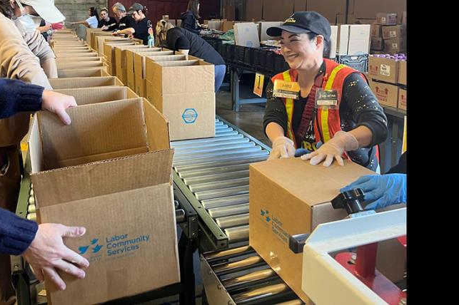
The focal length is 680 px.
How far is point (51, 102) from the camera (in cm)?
240.9
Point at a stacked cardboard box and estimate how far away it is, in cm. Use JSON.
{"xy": [183, 95], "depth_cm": 327.2}
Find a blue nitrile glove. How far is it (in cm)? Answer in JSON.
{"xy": [381, 189], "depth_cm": 196.9}
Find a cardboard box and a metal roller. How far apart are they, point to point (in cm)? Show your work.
Cardboard box: at (293, 208), depth ≈ 202.5 cm
Metal roller: at (221, 158), depth ≈ 307.2 cm
Gap in the image plane ≈ 20.6 cm
Depth gap = 307.2 − 202.5 = 104.7 cm
Distance = √(gap in the image plane² + depth gap²) = √(20.6² + 104.7²) = 106.7 cm
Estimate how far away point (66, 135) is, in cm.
256.5
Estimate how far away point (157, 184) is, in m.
2.180
